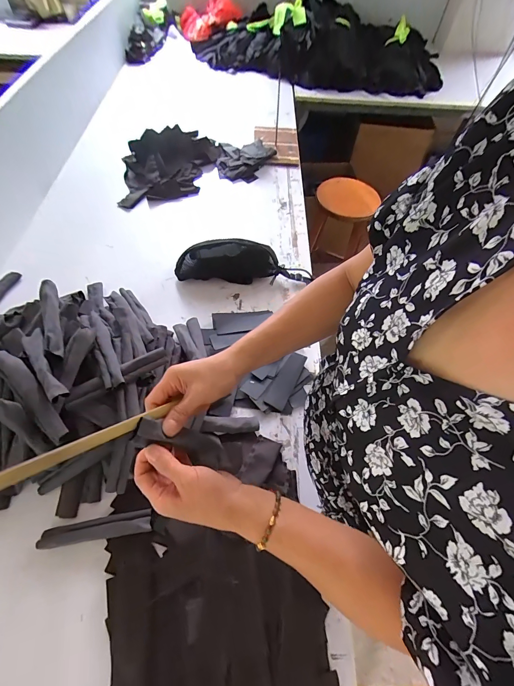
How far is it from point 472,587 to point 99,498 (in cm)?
58.7

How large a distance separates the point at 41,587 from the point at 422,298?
2.306ft

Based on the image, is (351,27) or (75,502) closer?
(75,502)

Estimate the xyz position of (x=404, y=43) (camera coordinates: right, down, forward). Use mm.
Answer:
(785, -1593, 1678)

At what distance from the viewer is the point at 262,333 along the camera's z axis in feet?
1.382

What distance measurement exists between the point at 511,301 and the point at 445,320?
41 mm

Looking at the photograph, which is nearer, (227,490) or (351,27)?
(227,490)

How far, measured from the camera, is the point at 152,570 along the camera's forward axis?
0.520m

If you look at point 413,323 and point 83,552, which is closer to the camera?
point 413,323

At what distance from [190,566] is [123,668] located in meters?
0.149

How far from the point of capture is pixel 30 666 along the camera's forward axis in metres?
0.475

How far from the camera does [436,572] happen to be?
220mm

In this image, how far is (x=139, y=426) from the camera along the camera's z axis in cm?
34.4

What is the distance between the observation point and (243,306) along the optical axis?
2.781ft

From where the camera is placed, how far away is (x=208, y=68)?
1.767 meters

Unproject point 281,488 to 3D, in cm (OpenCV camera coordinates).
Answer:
(4.5, 27.1, 58.8)

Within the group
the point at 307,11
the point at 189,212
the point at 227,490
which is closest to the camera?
the point at 227,490

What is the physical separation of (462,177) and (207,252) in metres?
0.687

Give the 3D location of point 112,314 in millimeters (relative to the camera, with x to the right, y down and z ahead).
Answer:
(-323, -64, 702)

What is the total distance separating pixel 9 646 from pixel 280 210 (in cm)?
117.2

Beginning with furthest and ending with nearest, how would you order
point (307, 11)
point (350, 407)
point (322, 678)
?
point (307, 11), point (322, 678), point (350, 407)

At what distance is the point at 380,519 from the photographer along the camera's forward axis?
26.3 cm

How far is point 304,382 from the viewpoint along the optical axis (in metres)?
0.733
